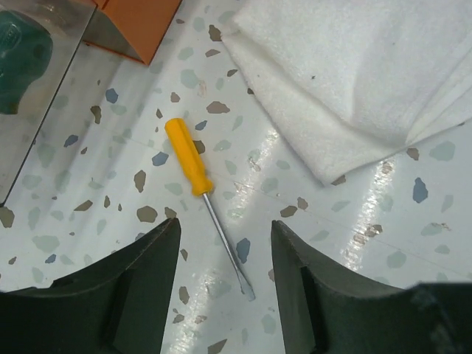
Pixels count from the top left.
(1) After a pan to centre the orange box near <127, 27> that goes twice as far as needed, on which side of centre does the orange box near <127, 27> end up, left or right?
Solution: right
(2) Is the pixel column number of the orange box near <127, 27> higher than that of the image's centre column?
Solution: no
